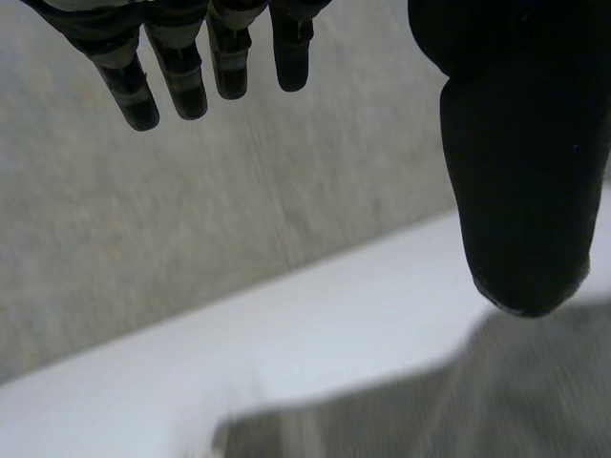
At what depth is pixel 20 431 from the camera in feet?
1.476

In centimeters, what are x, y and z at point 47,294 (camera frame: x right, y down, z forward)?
(-42.6, 10.2, 61.0)

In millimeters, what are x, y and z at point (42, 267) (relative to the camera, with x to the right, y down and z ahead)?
(-428, 58, 602)

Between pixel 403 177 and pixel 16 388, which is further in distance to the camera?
pixel 403 177

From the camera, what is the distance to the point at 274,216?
733 mm

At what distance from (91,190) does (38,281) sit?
0.171 meters

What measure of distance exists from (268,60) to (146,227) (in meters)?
0.366

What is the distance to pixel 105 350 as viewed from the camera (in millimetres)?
591

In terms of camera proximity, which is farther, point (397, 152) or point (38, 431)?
point (397, 152)

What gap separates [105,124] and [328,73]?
0.408 meters

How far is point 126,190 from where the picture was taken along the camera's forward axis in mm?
628

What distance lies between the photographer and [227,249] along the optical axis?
709 mm

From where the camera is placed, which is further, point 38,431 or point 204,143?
point 204,143

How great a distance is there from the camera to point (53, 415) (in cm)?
46.3

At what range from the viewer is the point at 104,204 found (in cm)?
61.9

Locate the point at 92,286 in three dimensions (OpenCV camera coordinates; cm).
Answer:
(-36.4, 9.3, 63.3)

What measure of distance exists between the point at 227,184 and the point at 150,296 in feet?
0.802

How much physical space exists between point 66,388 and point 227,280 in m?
0.299

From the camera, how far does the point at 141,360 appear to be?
21.20 inches

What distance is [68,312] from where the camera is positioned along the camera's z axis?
0.625 meters

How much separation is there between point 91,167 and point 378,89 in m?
0.556
